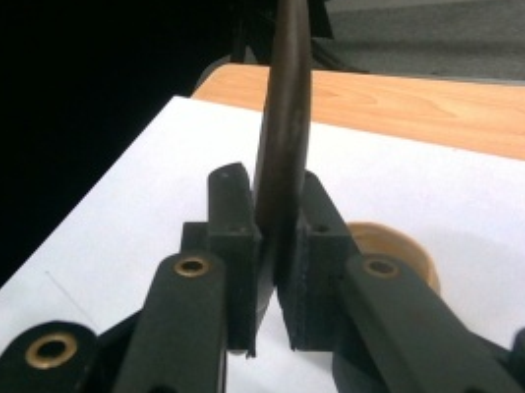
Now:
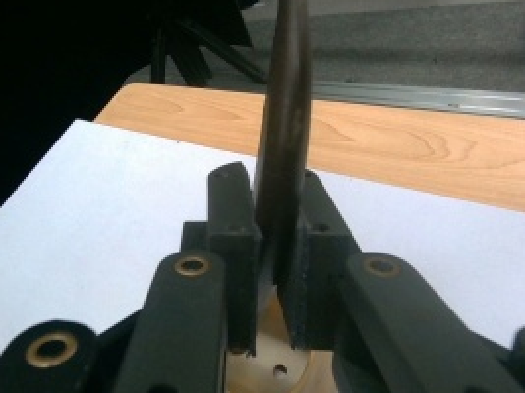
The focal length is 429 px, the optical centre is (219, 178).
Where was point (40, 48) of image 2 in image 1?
[131, 36]
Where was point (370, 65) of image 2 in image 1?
[459, 58]
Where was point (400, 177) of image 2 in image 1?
[506, 151]
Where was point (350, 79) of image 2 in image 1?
[437, 72]
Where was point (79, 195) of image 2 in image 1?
[180, 162]
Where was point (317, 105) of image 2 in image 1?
[417, 82]
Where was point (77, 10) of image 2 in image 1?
[166, 1]
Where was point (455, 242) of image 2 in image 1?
out of view
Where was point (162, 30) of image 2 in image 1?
[243, 21]
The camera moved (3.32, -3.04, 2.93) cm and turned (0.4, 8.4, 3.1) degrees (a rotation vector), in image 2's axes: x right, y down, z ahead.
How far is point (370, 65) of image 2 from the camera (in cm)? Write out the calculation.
Same point in image 1: (459, 58)
Lens distortion: small
Without the rotation = (459, 58) rotated by (-0.4, -8.4, -3.1) degrees = (376, 59)
Disparity in x = 376 - 370 = 6 px, too small to triangulate
Estimated depth ≈ 136.6 cm
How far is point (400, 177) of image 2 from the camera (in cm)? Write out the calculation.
Same point in image 1: (506, 151)
Lens distortion: small
Without the rotation = (506, 151) rotated by (-0.4, -8.4, -3.1) degrees = (421, 143)
Disparity in y = 143 - 177 = -34 px
Pixels from centre = 143 - 178 = -35 px
Depth = (focal length · move down - pixels from centre · move ahead) / disparity = (429 · (-3.04) - (-35) · 2.93) / (-34) = (-1304.16 - (-102.55)) / (-34) = -1201.61 / (-34) = 35.3 cm
